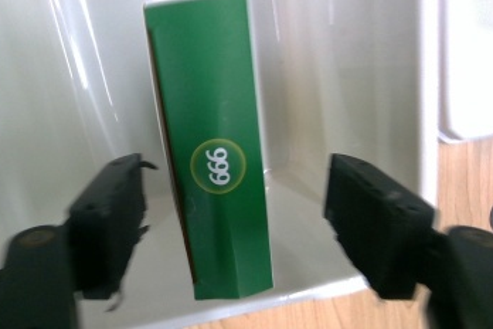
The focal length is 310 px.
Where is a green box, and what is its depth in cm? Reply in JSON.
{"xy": [197, 27], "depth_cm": 8.2}
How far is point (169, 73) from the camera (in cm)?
8.6
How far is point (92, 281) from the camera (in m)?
0.073
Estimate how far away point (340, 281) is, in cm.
12.6
